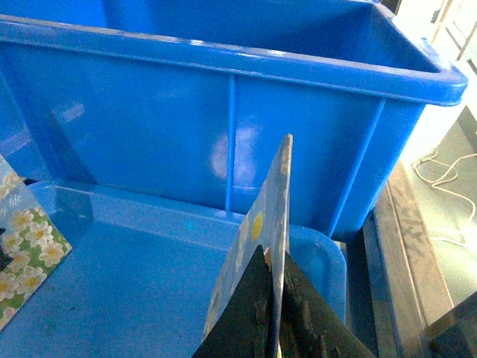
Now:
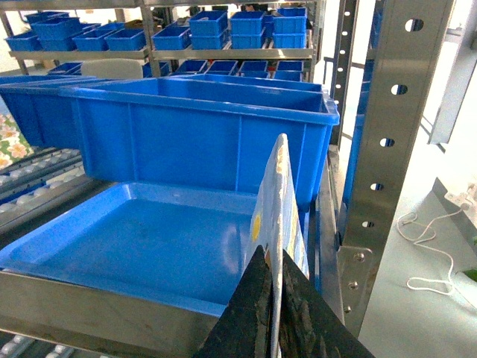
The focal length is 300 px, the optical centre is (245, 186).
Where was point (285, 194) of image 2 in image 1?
moved
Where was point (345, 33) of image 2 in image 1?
out of view
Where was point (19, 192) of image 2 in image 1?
out of view
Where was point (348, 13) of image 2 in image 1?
out of view
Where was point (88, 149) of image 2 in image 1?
out of view
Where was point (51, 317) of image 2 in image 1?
out of view
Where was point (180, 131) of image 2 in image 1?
[110, 102]
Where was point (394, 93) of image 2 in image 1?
out of view
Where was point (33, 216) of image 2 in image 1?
out of view
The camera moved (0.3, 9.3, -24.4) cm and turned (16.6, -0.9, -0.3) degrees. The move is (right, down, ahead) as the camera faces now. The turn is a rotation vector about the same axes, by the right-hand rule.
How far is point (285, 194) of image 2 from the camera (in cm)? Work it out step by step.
In image 1: it moved, so can't triangulate
Depth: about 11.2 cm
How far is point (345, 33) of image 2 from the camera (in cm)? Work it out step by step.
In image 1: out of view, so can't triangulate
Depth: about 80.7 cm
